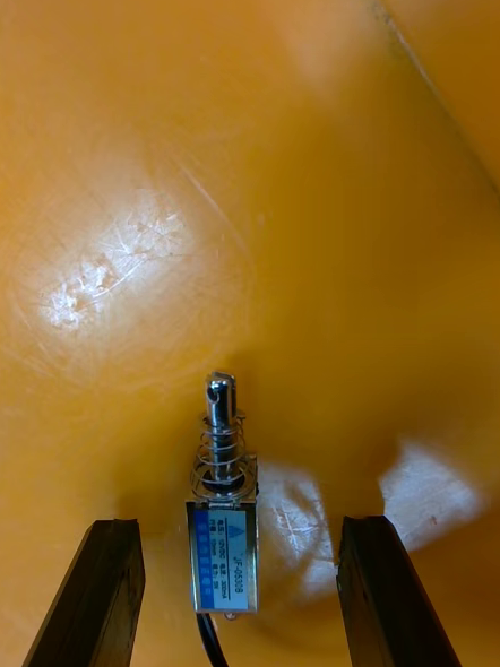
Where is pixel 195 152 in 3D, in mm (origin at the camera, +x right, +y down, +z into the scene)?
(-10, -34, 82)

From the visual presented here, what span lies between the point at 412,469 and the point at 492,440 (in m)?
0.018

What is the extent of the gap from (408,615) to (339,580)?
0.031 m

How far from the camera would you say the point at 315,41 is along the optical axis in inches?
2.97

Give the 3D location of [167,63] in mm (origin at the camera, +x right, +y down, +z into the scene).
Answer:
(-15, -48, 78)

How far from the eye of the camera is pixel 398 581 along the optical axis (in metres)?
0.081

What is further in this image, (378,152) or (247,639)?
(247,639)

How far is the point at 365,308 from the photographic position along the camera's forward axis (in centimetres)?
8.9

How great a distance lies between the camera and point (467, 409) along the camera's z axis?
0.094 meters

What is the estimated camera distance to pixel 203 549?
0.292 ft

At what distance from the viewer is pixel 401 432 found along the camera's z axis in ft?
0.315

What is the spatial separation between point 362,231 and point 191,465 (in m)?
0.062

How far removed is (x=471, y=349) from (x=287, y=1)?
0.239 feet

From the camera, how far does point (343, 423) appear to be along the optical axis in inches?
3.78

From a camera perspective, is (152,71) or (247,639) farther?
(247,639)

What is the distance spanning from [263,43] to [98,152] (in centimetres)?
3.6

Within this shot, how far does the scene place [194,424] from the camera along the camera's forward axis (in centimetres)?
9.8

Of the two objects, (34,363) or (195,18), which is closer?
(195,18)

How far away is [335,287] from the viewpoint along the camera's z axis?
88 millimetres

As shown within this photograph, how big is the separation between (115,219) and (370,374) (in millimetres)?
60

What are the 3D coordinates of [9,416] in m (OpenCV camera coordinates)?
(-0.054, 0.019, 0.100)
